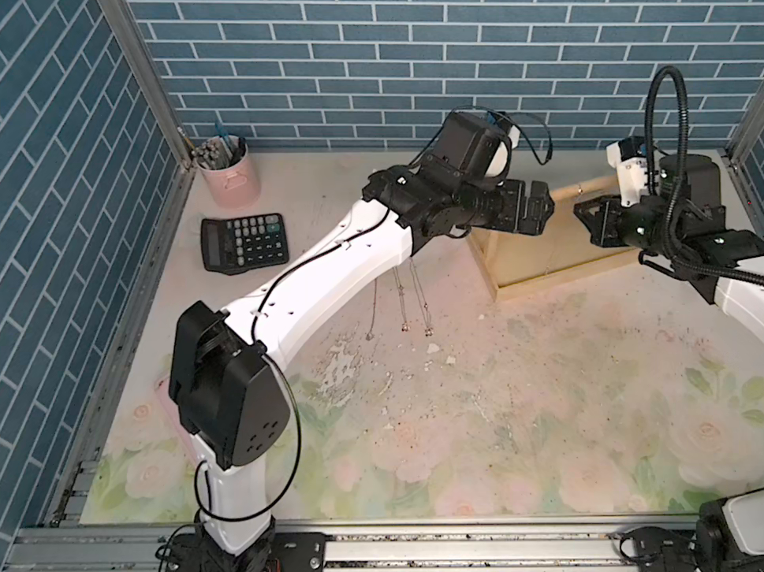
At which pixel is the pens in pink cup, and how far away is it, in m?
(215, 152), 0.989 m
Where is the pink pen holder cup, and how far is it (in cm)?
(238, 186), 107.6 cm
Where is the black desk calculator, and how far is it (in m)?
(240, 244), 1.052 m
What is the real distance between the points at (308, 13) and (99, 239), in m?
0.52
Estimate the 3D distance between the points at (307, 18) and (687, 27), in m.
0.68
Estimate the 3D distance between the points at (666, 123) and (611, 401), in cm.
61.0
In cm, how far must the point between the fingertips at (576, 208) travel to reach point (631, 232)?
12.6
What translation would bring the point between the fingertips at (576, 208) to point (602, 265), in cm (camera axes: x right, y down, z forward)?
8.5, 10.1, 16.7
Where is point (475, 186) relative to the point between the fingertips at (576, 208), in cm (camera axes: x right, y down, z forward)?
-16.0, -2.7, -17.9
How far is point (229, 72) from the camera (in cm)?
111.9
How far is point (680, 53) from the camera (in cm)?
108.1
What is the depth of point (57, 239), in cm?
85.2
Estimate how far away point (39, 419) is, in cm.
82.5
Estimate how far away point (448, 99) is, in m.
1.16
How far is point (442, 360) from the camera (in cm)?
93.6
